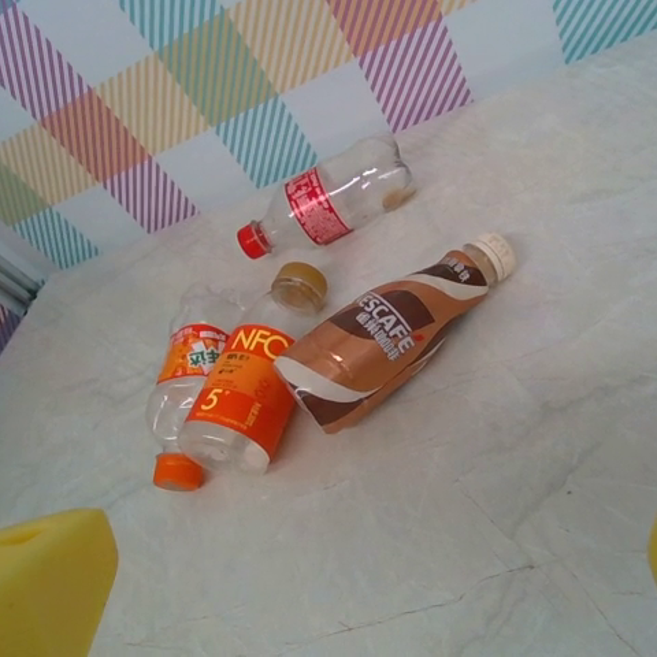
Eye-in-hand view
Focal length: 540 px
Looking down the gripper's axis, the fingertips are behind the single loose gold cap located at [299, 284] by 31 cm.
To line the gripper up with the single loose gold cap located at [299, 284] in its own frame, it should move 6 cm left and 7 cm down.
